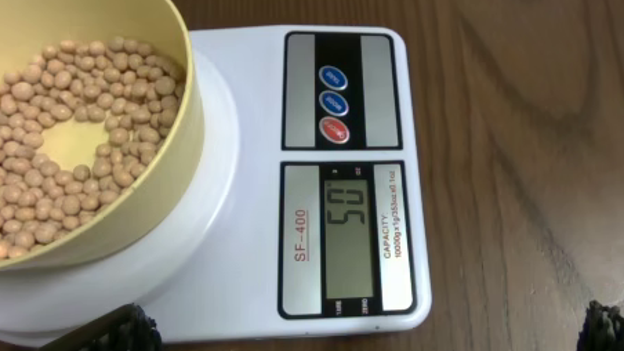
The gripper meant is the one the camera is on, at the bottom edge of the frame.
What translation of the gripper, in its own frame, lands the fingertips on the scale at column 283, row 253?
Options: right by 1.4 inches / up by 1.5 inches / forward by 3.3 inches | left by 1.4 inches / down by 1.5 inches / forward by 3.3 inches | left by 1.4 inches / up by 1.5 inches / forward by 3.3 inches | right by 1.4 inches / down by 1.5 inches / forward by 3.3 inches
left by 1.4 inches / down by 1.5 inches / forward by 3.3 inches
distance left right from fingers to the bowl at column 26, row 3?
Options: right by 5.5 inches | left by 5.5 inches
left by 5.5 inches
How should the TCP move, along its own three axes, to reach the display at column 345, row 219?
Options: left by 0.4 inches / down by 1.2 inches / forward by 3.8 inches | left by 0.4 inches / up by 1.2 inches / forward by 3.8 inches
left by 0.4 inches / down by 1.2 inches / forward by 3.8 inches
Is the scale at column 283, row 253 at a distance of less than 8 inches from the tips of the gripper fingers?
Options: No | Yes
Yes
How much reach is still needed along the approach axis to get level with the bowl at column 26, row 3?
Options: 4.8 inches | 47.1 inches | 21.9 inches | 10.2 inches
4.8 inches
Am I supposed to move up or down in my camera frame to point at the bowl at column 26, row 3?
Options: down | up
up
